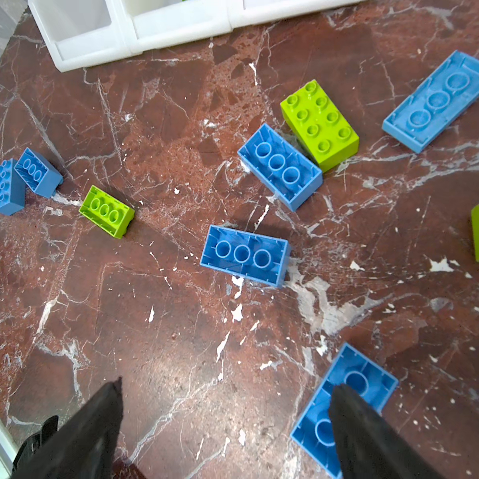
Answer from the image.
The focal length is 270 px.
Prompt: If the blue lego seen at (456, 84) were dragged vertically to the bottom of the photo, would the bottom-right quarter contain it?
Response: yes

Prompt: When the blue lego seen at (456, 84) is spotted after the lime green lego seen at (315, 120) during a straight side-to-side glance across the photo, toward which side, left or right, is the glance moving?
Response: right

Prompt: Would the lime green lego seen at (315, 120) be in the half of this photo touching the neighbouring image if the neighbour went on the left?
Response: no

